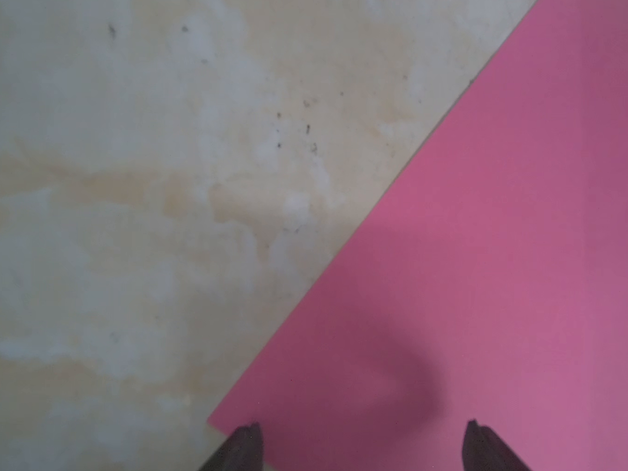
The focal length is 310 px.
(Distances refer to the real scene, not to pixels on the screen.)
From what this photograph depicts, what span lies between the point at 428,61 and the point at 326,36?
0.033 meters

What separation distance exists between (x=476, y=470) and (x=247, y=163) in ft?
0.330

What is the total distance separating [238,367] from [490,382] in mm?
83

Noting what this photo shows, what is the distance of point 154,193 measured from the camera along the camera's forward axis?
0.089m

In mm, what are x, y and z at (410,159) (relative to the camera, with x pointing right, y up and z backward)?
(31, 22, -97)

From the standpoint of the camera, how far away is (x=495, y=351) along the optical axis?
0.321ft

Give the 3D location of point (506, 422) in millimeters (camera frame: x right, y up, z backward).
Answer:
(67, -61, -98)

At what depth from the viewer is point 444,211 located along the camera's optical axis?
0.097m

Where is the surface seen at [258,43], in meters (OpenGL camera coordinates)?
(-0.015, 0.050, -0.092)

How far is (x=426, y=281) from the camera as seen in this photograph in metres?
0.096

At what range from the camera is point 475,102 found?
99mm

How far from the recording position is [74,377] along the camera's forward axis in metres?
0.087

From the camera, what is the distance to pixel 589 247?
102 mm

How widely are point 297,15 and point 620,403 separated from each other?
16.9 cm

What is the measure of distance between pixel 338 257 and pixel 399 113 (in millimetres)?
46

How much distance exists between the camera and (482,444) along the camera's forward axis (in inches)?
2.92

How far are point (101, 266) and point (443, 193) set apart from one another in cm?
10.0

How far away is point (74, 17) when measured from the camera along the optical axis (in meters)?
0.087
